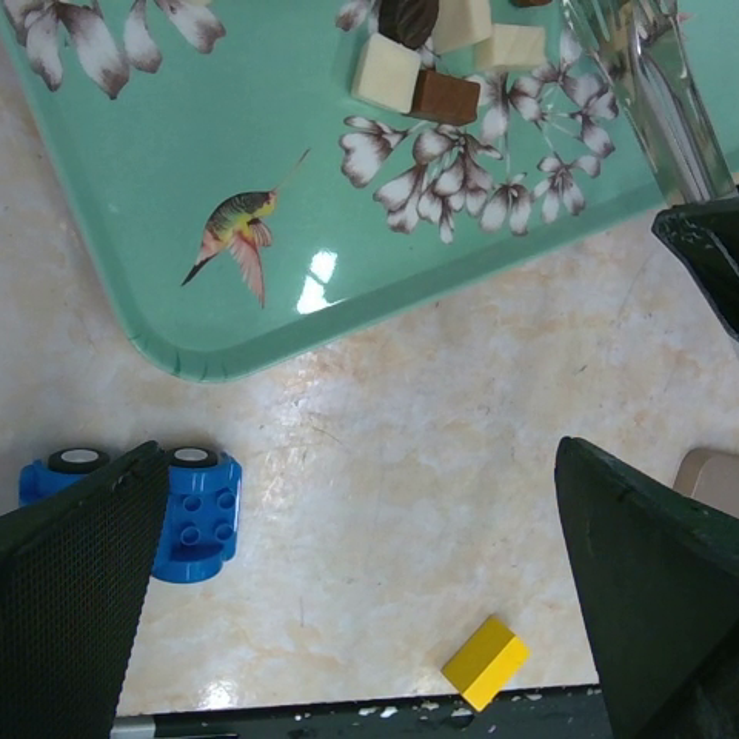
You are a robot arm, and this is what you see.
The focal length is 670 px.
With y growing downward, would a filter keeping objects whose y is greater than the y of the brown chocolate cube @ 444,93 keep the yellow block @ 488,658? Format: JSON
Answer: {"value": "yes"}
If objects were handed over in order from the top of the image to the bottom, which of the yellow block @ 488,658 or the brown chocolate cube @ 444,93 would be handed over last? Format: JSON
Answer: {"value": "the yellow block"}
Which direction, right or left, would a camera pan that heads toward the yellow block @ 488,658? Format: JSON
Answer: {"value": "right"}
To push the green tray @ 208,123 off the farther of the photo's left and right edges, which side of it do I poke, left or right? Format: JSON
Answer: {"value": "left"}
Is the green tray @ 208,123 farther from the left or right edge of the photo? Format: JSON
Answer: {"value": "right"}
